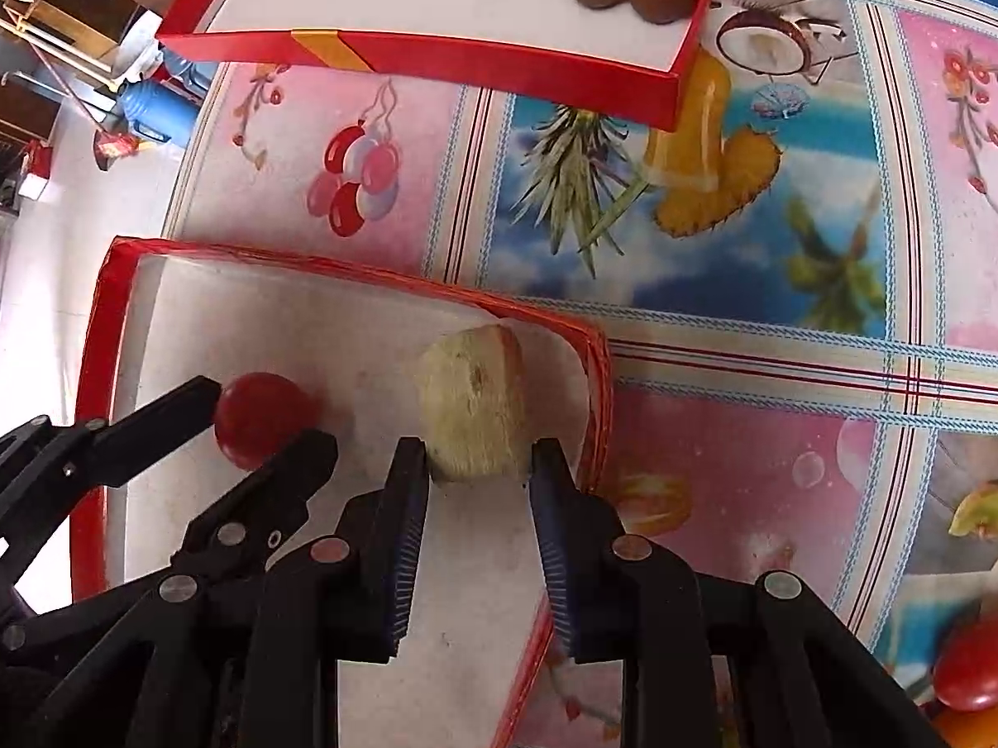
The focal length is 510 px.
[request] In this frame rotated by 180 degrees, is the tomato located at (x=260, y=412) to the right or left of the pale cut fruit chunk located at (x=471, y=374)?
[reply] Right.
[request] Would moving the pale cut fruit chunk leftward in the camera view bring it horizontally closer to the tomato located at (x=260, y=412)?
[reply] Yes.
